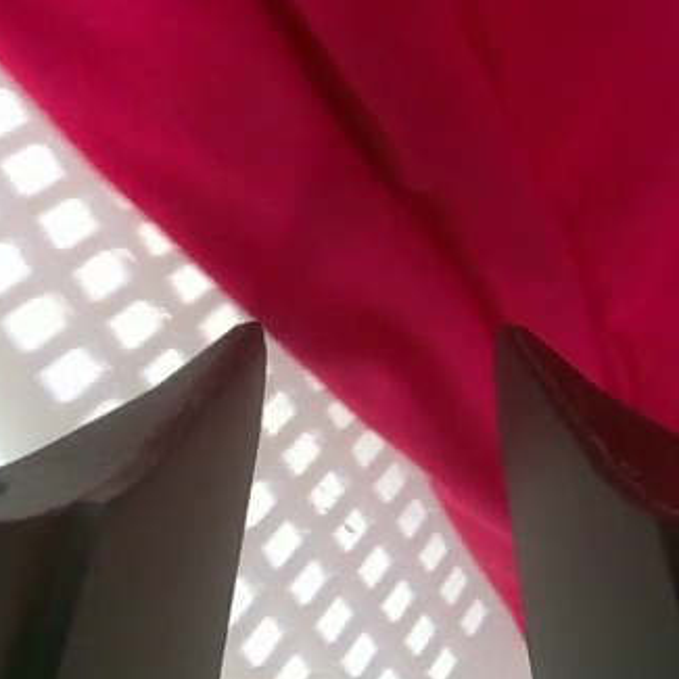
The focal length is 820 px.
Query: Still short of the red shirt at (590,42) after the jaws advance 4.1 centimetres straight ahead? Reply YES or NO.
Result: NO
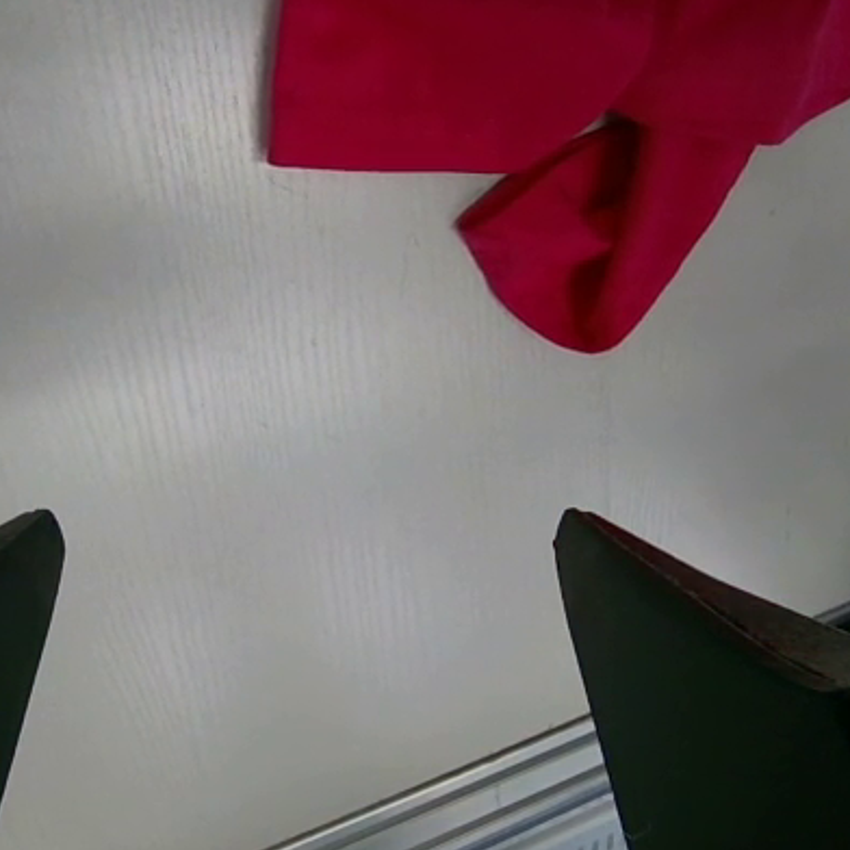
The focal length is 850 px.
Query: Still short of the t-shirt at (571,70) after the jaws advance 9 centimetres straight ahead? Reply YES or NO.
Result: YES
